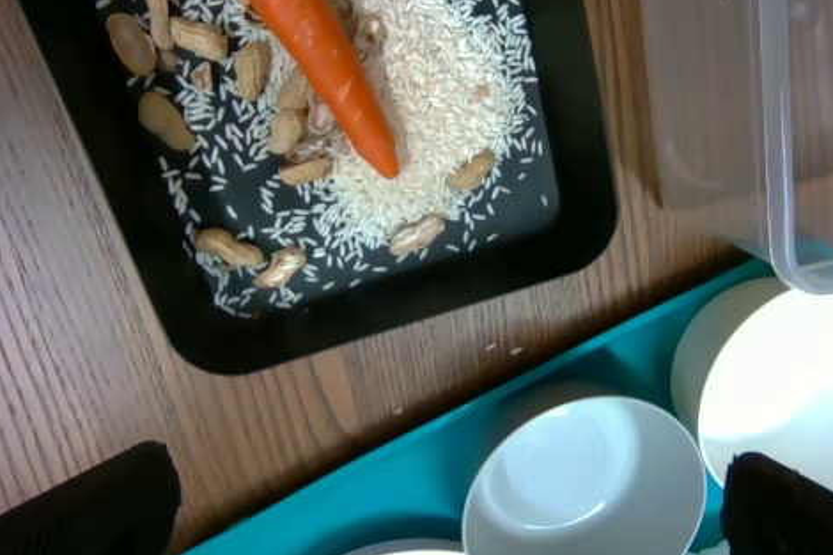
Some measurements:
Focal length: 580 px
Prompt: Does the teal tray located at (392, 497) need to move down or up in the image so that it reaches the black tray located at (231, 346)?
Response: up

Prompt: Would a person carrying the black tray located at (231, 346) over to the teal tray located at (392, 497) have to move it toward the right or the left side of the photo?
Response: right

